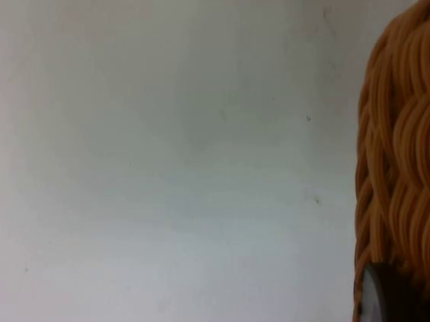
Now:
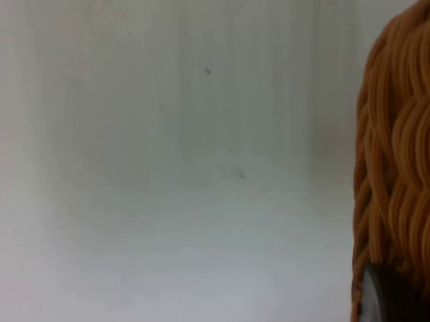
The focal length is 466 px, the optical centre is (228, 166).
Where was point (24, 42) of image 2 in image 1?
[196, 77]
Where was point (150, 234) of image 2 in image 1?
[249, 234]
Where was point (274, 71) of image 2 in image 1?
[354, 125]
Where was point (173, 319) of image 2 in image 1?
[253, 304]
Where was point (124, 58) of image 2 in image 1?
[256, 99]
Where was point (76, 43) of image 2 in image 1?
[228, 84]
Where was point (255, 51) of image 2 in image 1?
[343, 109]
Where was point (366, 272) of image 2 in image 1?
on the gripper
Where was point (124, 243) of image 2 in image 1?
[231, 237]
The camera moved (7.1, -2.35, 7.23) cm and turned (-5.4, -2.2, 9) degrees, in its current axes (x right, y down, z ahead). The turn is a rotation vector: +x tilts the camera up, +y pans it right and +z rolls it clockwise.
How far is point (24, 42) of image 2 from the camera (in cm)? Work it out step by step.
Same point in image 1: (196, 77)
Lens distortion: small
With the camera's turn undone = (196, 77) rotated by (5.4, 2.2, -9) degrees = (196, 36)
Disparity in x = 196 − 24 = 172 px
Pixels from centre = 196 − 228 = -32 px
Depth = (focal length × move right − pixels from centre × move ahead) ÷ disparity = (466 × 7.1 − (-32) × 7.23) ÷ 172 = (3308.6 − (-231.36)) ÷ 172 = 3539.96 ÷ 172 = 20.6 cm
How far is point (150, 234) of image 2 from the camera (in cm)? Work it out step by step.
Same point in image 1: (249, 234)
Lens distortion: small
With the camera's turn undone = (249, 234) rotated by (5.4, 2.2, -9) degrees = (274, 184)
Disparity in x = 274 − 150 = 124 px
Pixels from centre = 274 − 228 = 46 px
Depth = (focal length × move right − pixels from centre × move ahead) ÷ disparity = (466 × 7.1 − 46 × 7.23) ÷ 124 = (3308.6 − 332.58) ÷ 124 = 2976.02 ÷ 124 = 24.0 cm
